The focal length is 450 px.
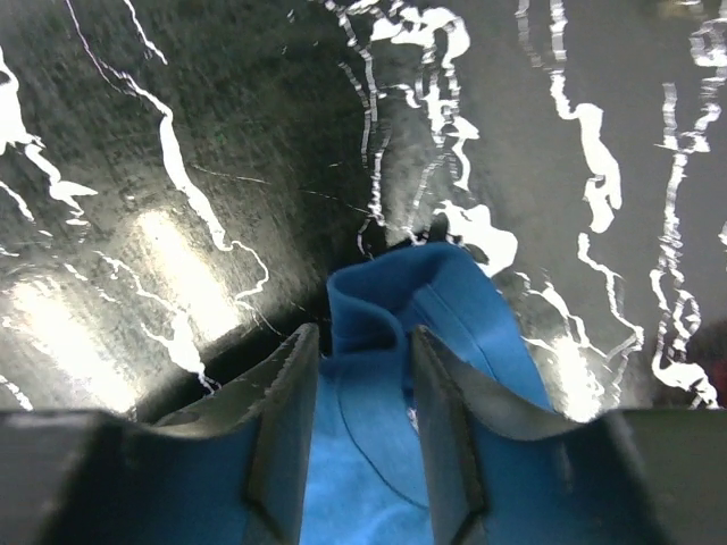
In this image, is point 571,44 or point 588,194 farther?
point 588,194

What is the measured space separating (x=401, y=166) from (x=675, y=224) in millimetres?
123

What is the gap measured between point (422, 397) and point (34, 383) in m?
0.157

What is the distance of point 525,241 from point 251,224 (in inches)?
4.23

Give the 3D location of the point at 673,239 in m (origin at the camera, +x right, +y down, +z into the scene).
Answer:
(0.132, -0.017, 0.190)

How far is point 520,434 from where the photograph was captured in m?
0.062

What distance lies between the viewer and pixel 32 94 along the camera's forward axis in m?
0.134

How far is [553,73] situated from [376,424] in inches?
5.36

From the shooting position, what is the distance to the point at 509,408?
0.079 meters

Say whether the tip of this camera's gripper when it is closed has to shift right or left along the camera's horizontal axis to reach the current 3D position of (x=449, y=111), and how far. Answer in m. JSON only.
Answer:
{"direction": "right", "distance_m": 0.030}

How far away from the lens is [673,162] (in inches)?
6.88

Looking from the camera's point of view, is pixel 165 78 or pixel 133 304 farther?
pixel 133 304

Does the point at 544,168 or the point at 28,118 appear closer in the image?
the point at 28,118

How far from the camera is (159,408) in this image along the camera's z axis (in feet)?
0.616

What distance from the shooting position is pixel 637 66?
0.157 metres

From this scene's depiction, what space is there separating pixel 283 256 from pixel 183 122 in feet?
0.185

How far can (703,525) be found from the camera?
0.029 metres

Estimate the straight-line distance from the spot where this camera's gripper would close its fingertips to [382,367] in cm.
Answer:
1.3

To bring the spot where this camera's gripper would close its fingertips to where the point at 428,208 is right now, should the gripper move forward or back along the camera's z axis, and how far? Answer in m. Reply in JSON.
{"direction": "forward", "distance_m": 0.019}

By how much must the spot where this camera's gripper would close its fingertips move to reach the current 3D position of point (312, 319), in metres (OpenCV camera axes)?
(-0.021, -0.002, 0.031)

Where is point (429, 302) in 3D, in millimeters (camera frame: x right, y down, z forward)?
(22, 9, 159)

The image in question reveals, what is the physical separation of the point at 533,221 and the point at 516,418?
0.121 meters

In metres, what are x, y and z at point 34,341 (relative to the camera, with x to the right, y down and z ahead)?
(-0.127, 0.024, 0.167)

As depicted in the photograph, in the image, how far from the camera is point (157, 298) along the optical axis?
167 mm

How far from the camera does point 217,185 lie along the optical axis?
15.3 cm
